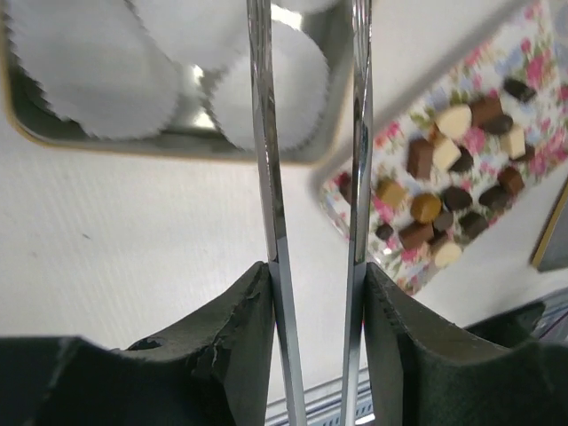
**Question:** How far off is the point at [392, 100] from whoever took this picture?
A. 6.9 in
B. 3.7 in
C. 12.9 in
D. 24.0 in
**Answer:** C

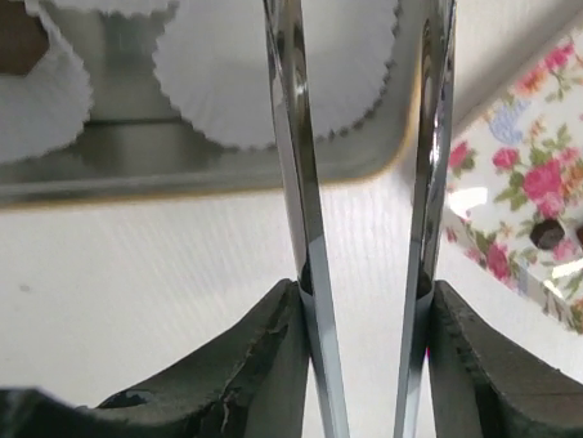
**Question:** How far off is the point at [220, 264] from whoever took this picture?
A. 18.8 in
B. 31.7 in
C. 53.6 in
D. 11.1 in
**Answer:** D

